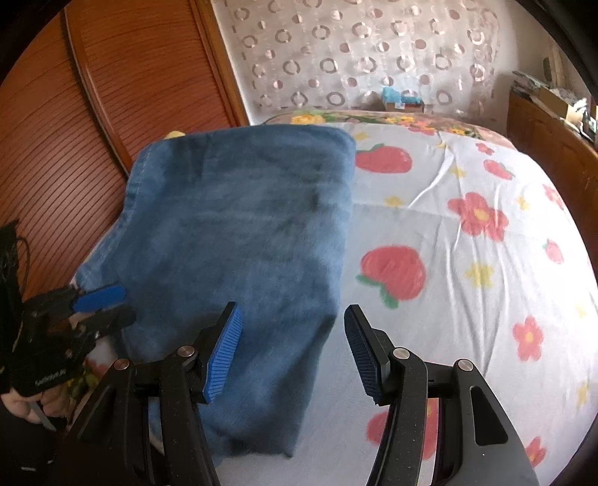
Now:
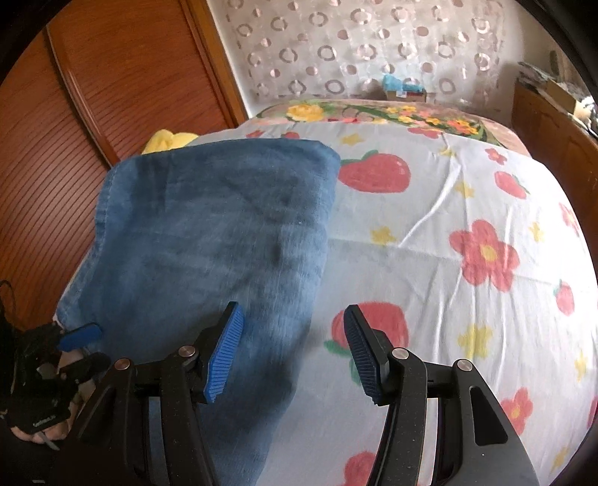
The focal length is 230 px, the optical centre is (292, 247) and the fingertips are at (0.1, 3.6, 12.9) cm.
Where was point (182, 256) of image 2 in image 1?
[224, 212]
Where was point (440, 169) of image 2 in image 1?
[436, 157]
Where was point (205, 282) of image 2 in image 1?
[250, 227]
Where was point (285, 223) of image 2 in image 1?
[320, 181]
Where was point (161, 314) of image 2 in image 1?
[203, 260]
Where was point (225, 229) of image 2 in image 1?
[265, 190]
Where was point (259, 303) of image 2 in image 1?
[304, 235]
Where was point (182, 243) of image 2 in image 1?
[223, 203]
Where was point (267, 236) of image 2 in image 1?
[306, 190]
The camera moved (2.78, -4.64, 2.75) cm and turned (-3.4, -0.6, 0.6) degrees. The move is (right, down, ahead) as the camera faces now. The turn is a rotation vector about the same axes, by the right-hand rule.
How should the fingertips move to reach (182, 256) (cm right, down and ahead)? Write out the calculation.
Same point in image 1: (224, 212)
Lens distortion: small
Corrected for the turn = (224, 212) rotated by (3.4, 0.6, -0.6) degrees = (225, 199)
Parallax in y = 199 - 256 = -57 px
Pixels from centre = 199 - 247 = -48 px
Depth = (focal length * move down - pixels from centre * move ahead) / parallax = (230 * (-4.64) - (-48) * 2.75) / (-57) = (-1067.2 - (-132)) / (-57) = -935.2 / (-57) = 16.4 cm
Right of the camera ≈ -8.5 cm
Down from the camera ≈ 0.7 cm
From the fingertips = (right, down, depth) - fingertips = (-8.5, 0.7, 16.4) - (0.1, 3.6, 12.9) = (-8.6, -2.9, 3.5) cm
Would closing now pinch that exact spot? no
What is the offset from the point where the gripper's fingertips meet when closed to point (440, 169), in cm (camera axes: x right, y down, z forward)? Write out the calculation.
Same point in image 1: (436, 157)
Lens distortion: too large to triangulate
Estimated depth ≈ 19.5 cm
Right of the camera ≈ 15.5 cm
Down from the camera ≈ -8.2 cm
From the fingertips = (right, down, depth) - fingertips = (15.5, -8.2, 19.5) - (0.1, 3.6, 12.9) = (15.4, -11.8, 6.6) cm
Would closing now pinch that exact spot? no
